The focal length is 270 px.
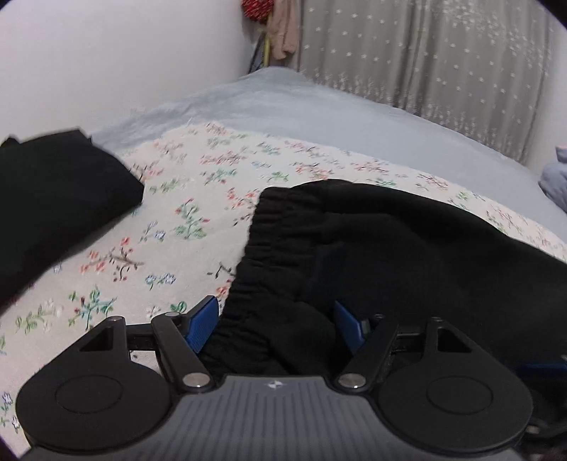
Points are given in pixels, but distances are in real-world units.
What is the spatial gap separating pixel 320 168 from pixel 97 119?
1.114m

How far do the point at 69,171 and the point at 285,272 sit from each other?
0.723ft

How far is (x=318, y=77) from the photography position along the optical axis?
1782mm

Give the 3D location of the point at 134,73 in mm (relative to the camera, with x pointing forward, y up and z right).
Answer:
(964, 824, -685)

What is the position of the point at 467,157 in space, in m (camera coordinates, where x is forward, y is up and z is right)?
(0.588, 0.243, 0.559)

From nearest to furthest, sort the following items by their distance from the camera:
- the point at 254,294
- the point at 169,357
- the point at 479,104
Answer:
the point at 169,357 → the point at 254,294 → the point at 479,104

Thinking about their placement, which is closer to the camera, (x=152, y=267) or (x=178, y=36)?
(x=152, y=267)

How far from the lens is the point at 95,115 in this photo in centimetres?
87.2

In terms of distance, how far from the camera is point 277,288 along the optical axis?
15.5 cm

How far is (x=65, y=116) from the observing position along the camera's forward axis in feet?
2.385

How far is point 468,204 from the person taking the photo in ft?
1.088

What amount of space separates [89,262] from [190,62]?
5.242ft

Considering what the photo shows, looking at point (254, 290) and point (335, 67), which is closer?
point (254, 290)

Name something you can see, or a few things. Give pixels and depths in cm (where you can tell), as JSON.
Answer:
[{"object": "elastic waistband", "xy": [255, 270]}, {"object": "floral sheet", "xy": [159, 227], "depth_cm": 21.7}, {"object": "grey-blue bed", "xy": [283, 106], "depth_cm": 62.0}]

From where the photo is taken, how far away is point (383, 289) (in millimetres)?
172

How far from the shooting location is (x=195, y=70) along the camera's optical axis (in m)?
1.351

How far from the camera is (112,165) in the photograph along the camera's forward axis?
0.214 m

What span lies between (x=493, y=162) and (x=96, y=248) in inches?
42.23
